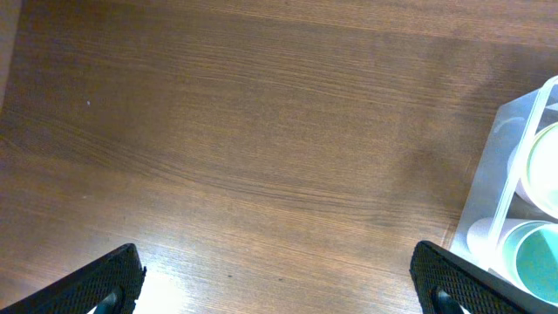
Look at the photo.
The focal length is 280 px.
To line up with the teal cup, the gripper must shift right.
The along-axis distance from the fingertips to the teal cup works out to 15.5cm.
